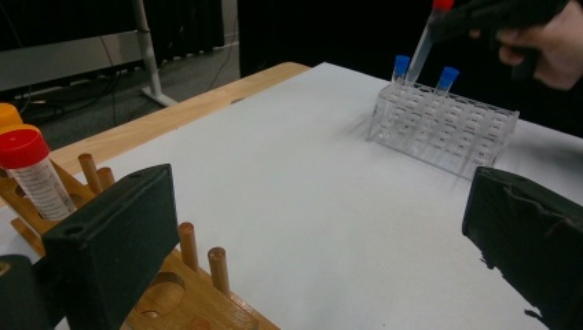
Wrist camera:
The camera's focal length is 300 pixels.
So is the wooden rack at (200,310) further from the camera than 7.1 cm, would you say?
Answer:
Yes
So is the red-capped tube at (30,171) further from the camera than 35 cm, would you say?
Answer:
No
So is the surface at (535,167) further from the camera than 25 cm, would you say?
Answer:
Yes
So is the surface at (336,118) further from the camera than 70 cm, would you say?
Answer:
No
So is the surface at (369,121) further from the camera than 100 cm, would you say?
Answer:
No
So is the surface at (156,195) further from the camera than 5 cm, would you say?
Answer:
Yes
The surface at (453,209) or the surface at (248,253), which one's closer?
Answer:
surface at (248,253)
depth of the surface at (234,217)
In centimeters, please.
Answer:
28.9
